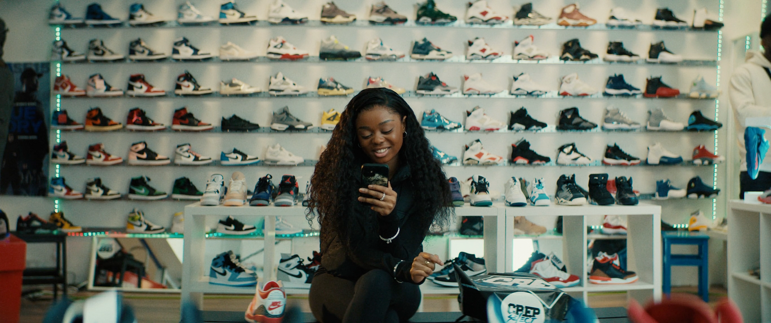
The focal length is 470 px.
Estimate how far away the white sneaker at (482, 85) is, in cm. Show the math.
Edge pixels: (462, 90), (503, 90)
Real size across the line of sight: about 35.0 cm
Size in the image = 503 - 462 = 41 px
Distance from the camera = focal length * real size / size in the image = 470 * 35.0 / 41 = 401.2 cm
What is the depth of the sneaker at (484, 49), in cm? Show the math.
Edge pixels: (466, 53), (502, 53)
Real size across the line of sight: about 31.3 cm
Size in the image = 502 - 466 = 36 px
Distance from the camera = focal length * real size / size in the image = 470 * 31.3 / 36 = 408.6 cm
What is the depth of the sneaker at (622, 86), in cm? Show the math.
Edge pixels: (603, 92), (641, 92)
Real size across the line of sight: about 33.3 cm
Size in the image = 641 - 603 = 38 px
Distance from the camera = focal length * real size / size in the image = 470 * 33.3 / 38 = 411.9 cm
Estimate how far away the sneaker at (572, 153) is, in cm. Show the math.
Edge pixels: (556, 162), (592, 161)
Real size across the line of sight: about 31.2 cm
Size in the image = sqrt((592 - 556)^2 + (162 - 161)^2) = 36 px
Distance from the camera = focal length * real size / size in the image = 470 * 31.2 / 36 = 407.3 cm
